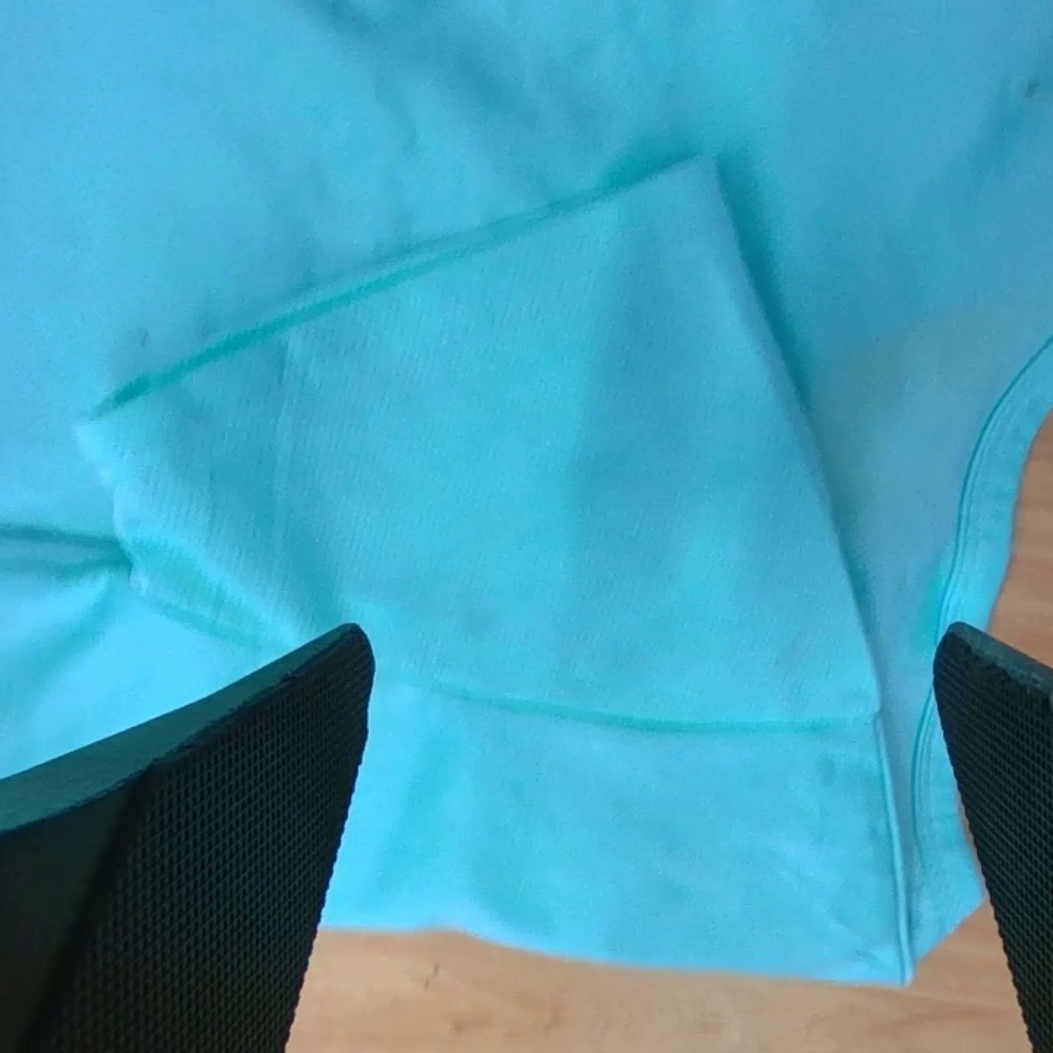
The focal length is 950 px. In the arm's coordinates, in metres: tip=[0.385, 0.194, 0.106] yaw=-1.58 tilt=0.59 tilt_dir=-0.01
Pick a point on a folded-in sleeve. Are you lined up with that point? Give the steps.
Folded-in sleeve: at (575, 483)
Going straight down, the gripper lands at: (664, 492)
Error right in the picture ≈ -0.022 m
Error up in the picture ≈ 0.003 m
Picture right, in the arm's axes = (cos(yaw), sin(yaw)) = (cos(-1.58), sin(-1.58)) = (-0.009, -1.000)
Picture up, in the arm's axes = (-sin(yaw), cos(yaw)) = (1.000, -0.009)
Move = error right × picture right + error up × picture up = -0.022 × (-0.009, -1.000) + 0.003 × (1.000, -0.009) = (0.003, 0.022) m
New position = tip + move = (0.385, 0.194) + (0.003, 0.022) = (0.388, 0.216) m
Length of the move = √(0.003² + 0.022²) = 0.022 m
Lined up (within 0.02 m)? 0.022 ≥ 0.02, so no
